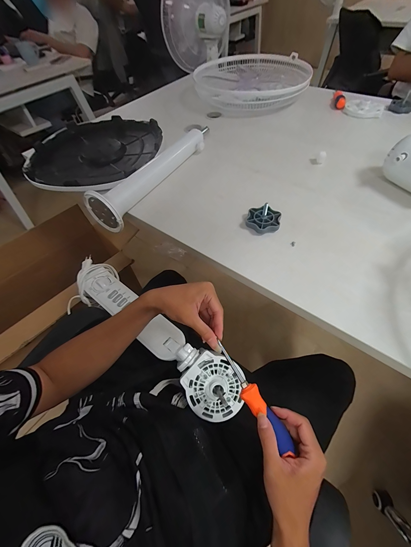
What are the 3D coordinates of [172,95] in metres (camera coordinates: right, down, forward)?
(-0.150, -0.816, 1.061)

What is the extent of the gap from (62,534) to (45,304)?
2.132ft

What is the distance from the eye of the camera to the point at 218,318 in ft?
1.185

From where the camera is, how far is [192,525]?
29.5cm

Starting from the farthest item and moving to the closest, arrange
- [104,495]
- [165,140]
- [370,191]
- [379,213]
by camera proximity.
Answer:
[165,140], [370,191], [379,213], [104,495]

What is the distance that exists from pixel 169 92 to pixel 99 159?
62.6cm

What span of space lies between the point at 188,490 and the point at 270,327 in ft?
2.886

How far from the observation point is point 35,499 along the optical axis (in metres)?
0.237

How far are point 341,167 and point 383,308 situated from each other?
42.7cm

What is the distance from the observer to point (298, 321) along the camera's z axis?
42.98 inches

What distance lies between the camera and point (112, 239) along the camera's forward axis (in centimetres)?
94.9

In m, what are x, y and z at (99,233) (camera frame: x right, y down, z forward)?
(-0.427, -0.162, 0.936)

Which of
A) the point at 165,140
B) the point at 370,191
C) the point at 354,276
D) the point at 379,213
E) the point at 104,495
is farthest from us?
the point at 165,140

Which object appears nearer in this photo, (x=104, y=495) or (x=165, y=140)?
(x=104, y=495)

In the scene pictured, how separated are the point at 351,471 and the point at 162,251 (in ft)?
4.551

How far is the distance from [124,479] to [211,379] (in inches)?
7.86

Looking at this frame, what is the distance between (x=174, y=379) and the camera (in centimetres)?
50.3

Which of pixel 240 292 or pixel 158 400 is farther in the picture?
pixel 240 292

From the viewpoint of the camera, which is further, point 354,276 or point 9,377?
point 354,276

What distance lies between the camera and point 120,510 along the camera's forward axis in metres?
0.273

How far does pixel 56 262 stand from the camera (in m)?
0.887

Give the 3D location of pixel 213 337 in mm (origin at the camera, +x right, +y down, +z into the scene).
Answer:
(12, 98, 353)

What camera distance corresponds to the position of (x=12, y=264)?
0.816 meters
